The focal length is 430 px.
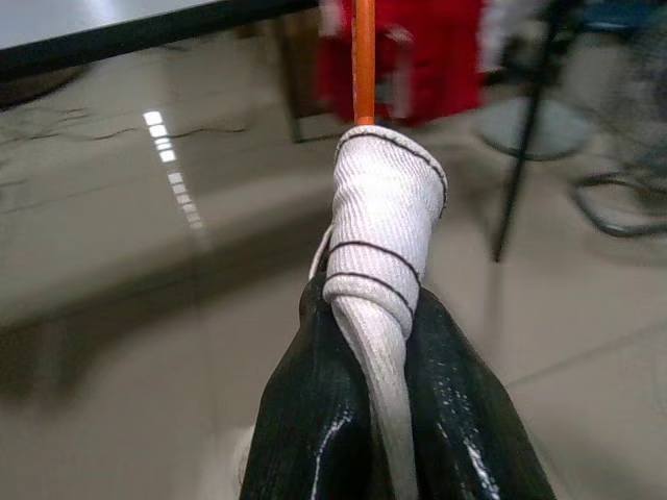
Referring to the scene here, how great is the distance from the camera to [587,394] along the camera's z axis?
78.6 cm

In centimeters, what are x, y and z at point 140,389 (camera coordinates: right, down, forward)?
(-39.3, 27.5, 83.1)

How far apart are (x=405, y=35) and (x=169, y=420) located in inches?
29.95

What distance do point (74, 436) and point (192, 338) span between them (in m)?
0.275

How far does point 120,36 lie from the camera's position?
37.5 centimetres

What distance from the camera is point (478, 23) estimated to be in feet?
1.553

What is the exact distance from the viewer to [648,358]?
32.11 inches

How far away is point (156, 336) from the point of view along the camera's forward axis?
89.4 centimetres

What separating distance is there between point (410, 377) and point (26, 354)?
108.3 cm

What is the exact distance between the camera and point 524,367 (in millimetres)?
814

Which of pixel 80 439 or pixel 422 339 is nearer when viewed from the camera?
pixel 422 339

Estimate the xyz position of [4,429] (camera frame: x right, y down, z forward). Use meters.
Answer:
(-0.648, 0.347, 0.813)

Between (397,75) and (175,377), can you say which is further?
(175,377)

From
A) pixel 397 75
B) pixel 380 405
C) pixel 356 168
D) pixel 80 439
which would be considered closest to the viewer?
pixel 380 405

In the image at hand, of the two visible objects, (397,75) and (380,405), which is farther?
(397,75)

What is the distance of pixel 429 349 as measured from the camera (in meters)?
0.063

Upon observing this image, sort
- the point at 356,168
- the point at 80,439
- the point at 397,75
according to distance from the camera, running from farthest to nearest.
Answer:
the point at 80,439
the point at 397,75
the point at 356,168

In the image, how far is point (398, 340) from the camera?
6.5cm

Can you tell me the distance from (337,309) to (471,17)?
1.644ft

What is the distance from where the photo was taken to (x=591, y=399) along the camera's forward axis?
0.781 m

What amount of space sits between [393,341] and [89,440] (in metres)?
0.940

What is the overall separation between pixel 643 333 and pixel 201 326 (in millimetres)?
908

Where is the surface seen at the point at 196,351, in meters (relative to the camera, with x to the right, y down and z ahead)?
(-0.293, 0.208, 0.867)
